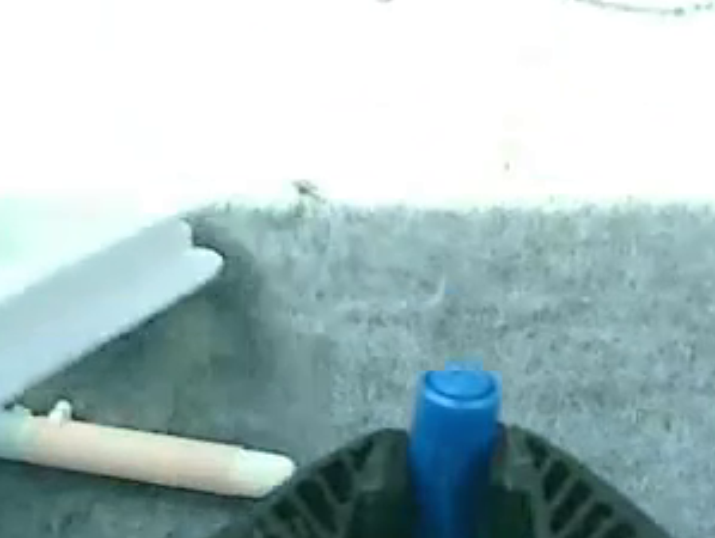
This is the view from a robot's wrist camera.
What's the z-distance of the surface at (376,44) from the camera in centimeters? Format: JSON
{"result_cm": 30.2}
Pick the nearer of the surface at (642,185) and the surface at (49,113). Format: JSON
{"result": "surface at (642,185)"}
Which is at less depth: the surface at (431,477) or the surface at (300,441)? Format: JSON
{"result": "surface at (431,477)"}
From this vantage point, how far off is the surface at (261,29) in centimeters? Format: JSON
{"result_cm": 31.1}
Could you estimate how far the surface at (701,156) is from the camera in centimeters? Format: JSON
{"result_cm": 27.4}
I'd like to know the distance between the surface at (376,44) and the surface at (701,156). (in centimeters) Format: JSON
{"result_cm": 9.5}
